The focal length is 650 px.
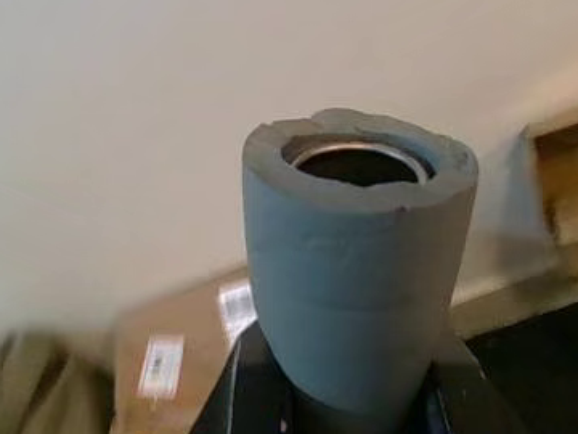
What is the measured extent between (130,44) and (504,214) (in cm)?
43.0

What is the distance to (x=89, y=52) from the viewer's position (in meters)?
0.513

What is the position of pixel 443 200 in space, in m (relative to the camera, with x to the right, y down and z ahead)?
(0.015, -0.002, 0.064)

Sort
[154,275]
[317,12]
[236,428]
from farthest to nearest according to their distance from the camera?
[154,275]
[317,12]
[236,428]

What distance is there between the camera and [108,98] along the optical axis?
547 millimetres

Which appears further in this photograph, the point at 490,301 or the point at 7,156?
the point at 490,301

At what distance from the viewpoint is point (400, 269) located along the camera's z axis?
6.4 cm

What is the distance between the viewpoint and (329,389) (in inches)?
2.91

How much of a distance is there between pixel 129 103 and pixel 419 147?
505 mm

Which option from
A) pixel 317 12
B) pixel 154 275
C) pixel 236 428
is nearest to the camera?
pixel 236 428

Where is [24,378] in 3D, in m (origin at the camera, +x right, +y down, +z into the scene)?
(-0.300, 0.183, 0.731)

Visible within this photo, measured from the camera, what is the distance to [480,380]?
0.078 metres

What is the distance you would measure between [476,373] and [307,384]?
21 millimetres

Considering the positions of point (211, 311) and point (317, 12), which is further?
point (211, 311)

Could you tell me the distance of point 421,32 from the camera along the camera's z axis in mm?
531

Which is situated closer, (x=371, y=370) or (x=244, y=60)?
(x=371, y=370)

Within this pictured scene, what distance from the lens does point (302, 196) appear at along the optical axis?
6.3cm

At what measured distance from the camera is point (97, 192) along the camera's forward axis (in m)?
0.629

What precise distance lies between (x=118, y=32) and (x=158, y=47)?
1.25 inches

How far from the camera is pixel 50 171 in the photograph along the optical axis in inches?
23.69

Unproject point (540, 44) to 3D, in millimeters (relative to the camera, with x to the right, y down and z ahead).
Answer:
(210, -144, 552)

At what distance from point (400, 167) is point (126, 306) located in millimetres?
744
